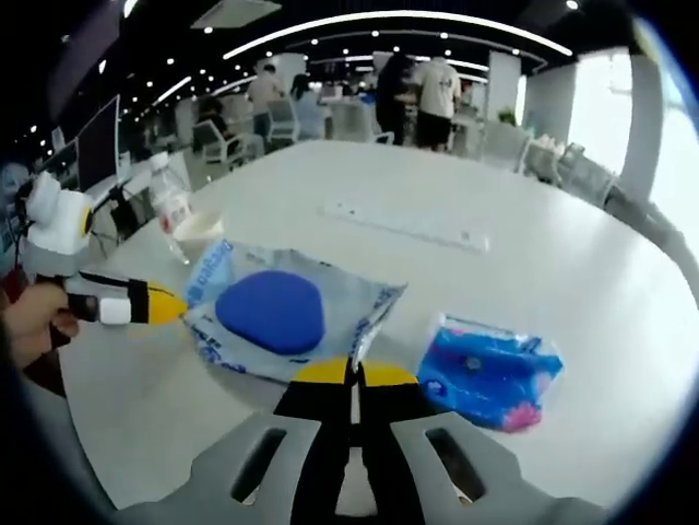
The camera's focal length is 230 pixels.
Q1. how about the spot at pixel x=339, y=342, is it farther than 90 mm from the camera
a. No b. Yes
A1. b

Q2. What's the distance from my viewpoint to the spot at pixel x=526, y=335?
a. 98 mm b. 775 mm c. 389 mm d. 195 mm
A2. d

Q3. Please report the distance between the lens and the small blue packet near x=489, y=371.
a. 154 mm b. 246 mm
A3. a

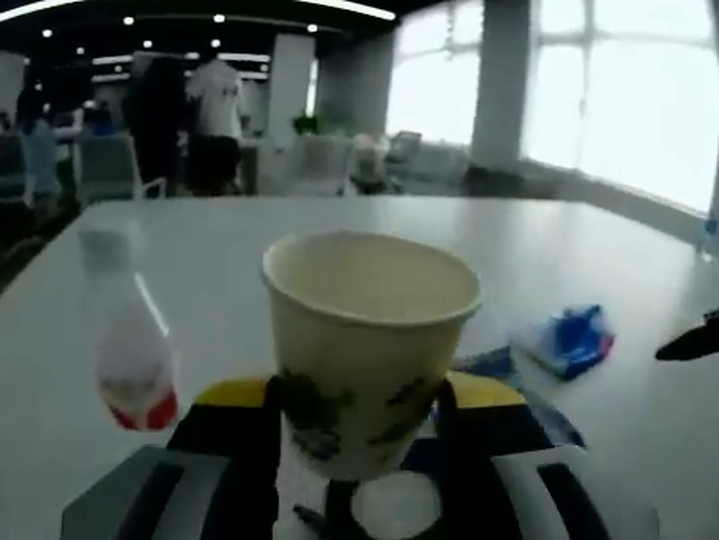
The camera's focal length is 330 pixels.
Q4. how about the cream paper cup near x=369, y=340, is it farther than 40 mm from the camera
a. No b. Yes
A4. b

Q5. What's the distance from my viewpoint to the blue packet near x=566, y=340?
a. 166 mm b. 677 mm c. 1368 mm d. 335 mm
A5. d

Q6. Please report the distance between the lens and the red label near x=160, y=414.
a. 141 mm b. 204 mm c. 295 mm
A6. a

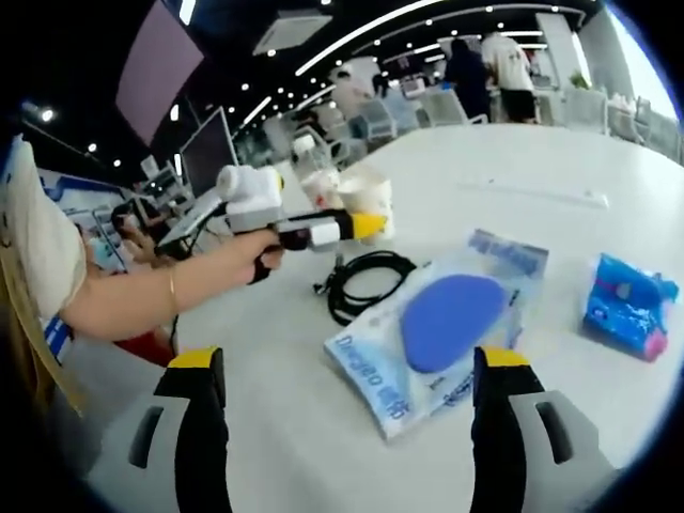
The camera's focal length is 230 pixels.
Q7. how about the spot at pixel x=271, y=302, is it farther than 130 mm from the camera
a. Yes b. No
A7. a

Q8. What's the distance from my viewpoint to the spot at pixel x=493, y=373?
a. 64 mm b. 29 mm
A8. a

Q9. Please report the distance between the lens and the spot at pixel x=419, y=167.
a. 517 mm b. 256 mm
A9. a

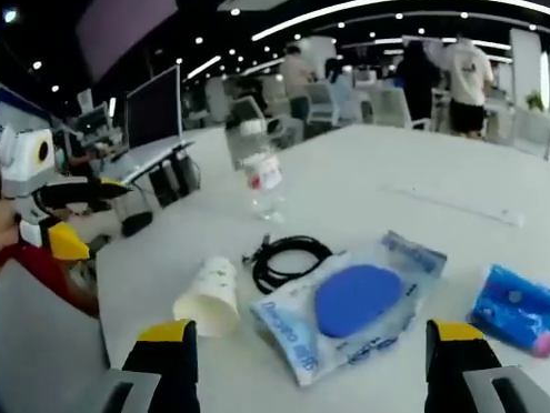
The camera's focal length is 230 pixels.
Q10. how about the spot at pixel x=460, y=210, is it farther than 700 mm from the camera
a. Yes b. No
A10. b

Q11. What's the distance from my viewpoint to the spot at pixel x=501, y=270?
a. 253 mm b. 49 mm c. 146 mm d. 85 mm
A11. c

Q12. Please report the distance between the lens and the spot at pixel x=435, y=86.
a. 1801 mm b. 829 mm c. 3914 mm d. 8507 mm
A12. a

